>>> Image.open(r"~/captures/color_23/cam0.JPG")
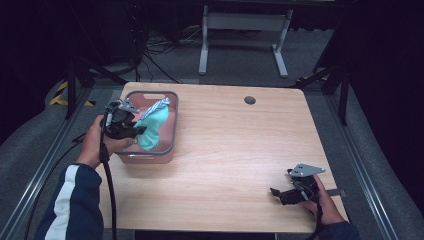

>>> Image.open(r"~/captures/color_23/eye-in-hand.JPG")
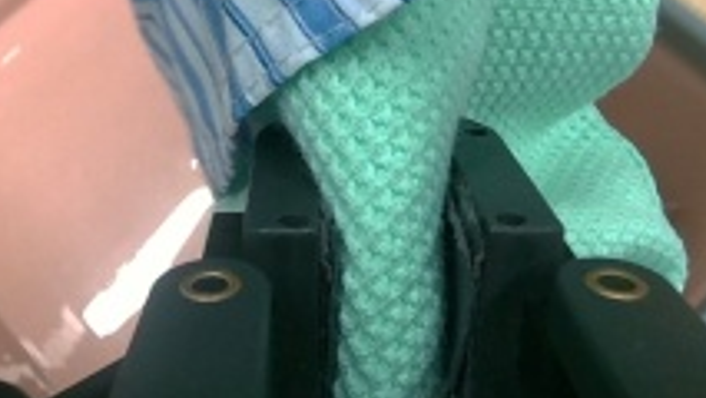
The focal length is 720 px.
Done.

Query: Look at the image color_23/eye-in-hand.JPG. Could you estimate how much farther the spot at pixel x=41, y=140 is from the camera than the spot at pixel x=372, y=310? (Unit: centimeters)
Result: 17.2 centimeters.
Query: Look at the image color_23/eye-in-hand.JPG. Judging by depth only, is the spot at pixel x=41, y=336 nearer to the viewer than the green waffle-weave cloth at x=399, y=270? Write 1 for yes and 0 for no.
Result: 0
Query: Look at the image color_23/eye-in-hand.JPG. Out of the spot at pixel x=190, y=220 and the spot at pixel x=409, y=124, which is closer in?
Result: The spot at pixel x=409, y=124.
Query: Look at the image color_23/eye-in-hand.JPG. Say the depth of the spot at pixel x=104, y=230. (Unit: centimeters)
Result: 24.7 centimeters.
